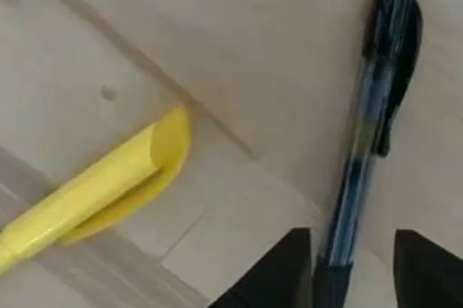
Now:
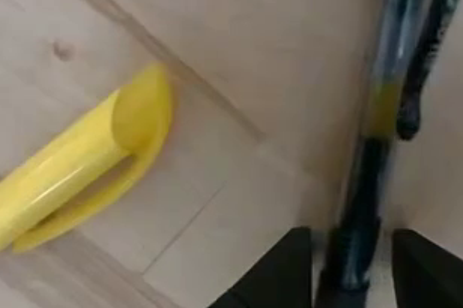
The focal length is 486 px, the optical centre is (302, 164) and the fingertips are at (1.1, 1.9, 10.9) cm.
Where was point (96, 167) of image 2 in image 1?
[134, 178]
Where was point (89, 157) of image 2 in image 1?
[131, 171]
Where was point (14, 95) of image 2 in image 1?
[68, 125]
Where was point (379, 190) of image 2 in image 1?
[359, 196]
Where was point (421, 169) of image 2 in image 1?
[380, 181]
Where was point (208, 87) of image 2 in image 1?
[217, 122]
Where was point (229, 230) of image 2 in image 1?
[231, 226]
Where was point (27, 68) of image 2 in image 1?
[81, 106]
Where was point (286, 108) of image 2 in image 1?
[273, 137]
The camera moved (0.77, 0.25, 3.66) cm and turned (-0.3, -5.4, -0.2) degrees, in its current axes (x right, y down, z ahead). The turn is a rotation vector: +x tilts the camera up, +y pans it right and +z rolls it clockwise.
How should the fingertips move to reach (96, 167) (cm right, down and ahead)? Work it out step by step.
Match in image 1: (134, 178)
Lens distortion: small
Corrected for the turn = (134, 178) rotated by (0.3, 5.4, 0.2) degrees = (184, 175)
Shift in x = 184 - 96 = 88 px
Pixels from centre = 184 - 302 = -118 px
Depth = (focal length × move right - pixels from centre × move ahead) / shift = (486 × 0.77 - (-118) × 3.66) / 88 = (374.22 - (-431.88)) / 88 = 806.1 / 88 = 9.2 cm
Right of the camera = (x - centre x) × depth / focal length = (96 - 302) × 9.2 / 486 = -3.9 cm
Down from the camera = (y - centre y) × depth / focal length = (167 - 164) × 9.2 / 486 = 0.1 cm
Offset = (right, down, depth) - fingertips = (-3.9, 0.1, 9.2) - (1.1, 1.9, 10.9) = (-5.0, -1.8, -1.7) cm
Would closing now pinch that exact spot? no
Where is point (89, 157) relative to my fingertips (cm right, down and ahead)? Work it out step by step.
Match in image 1: (131, 171)
Lens distortion: small
Corrected for the turn = (131, 171) rotated by (0.3, 5.4, 0.2) degrees = (181, 168)
Shift in x = 181 - 89 = 92 px
Pixels from centre = 181 - 302 = -121 px
Depth = (focal length × move right - pixels from centre × move ahead) / shift = (486 × 0.77 - (-121) × 3.66) / 92 = (374.22 - (-442.86)) / 92 = 817.08 / 92 = 8.9 cm
Right of the camera = (x - centre x) × depth / focal length = (89 - 302) × 8.9 / 486 = -3.9 cm
Down from the camera = (y - centre y) × depth / focal length = (157 - 164) × 8.9 / 486 = -0.1 cm
Offset = (right, down, depth) - fingertips = (-3.9, -0.1, 8.9) - (1.1, 1.9, 10.9) = (-5.0, -2.0, -2.0) cm
Would closing now pinch that exact spot? no
